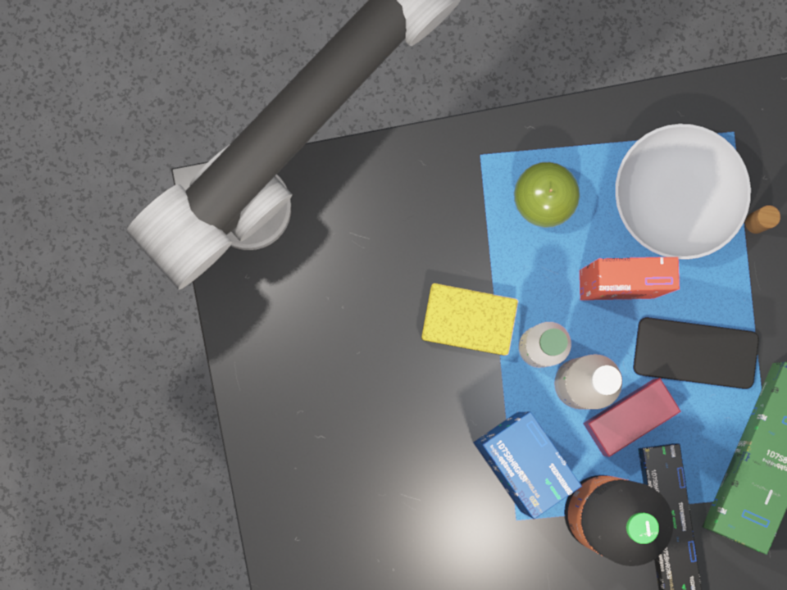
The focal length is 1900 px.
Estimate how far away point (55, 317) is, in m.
2.855
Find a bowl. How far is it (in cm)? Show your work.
Location: (683, 191)
Edge pixels: (682, 124), (682, 258)
Size in the image = 258 - 124 = 134 px
Real size ≈ 15.6 cm
Distance = focal length × real size / size in the image = 1900 × 15.6 / 134 = 221.2 cm
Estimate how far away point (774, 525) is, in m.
2.167
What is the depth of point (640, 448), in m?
2.212
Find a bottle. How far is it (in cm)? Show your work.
Location: (544, 345)
Edge pixels: (539, 323), (549, 365)
Size in the image = √((549 - 539)² + (365 - 323)²) = 43 px
Real size ≈ 4.8 cm
Distance = focal length × real size / size in the image = 1900 × 4.8 / 43 = 212.1 cm
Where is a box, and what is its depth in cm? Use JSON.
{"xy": [757, 472], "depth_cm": 217.0}
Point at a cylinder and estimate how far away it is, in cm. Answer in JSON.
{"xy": [762, 220], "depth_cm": 218.6}
